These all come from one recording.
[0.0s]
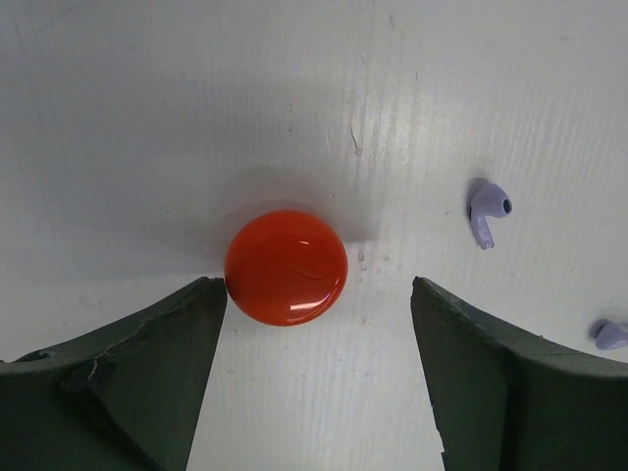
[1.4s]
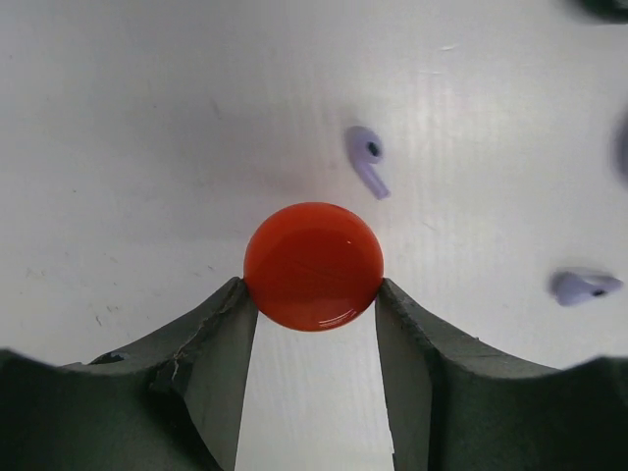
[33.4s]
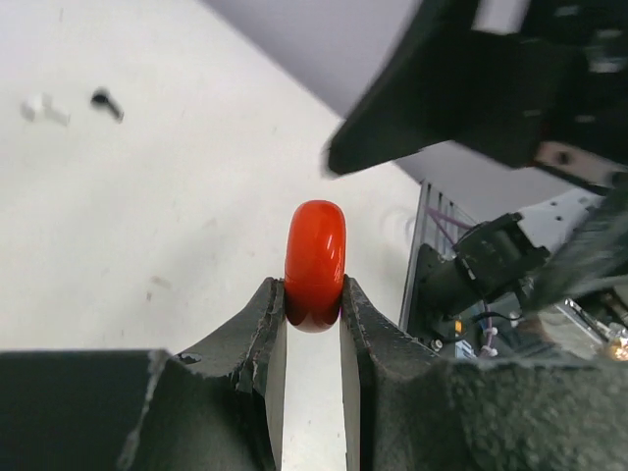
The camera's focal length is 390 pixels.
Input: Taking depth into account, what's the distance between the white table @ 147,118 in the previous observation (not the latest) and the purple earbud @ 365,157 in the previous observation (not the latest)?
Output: About 9.4 centimetres, straight-line.
